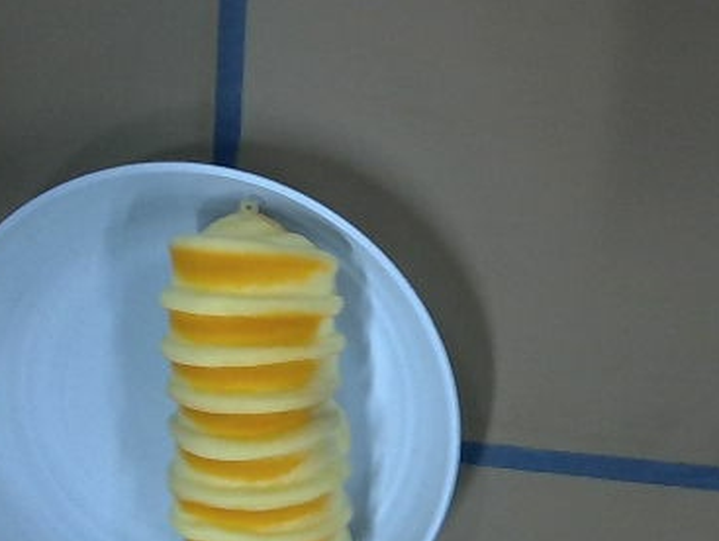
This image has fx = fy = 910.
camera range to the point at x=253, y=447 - 31.0 cm
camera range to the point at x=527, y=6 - 31.1 cm
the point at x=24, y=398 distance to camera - 36.3 cm
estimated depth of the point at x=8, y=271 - 33.6 cm
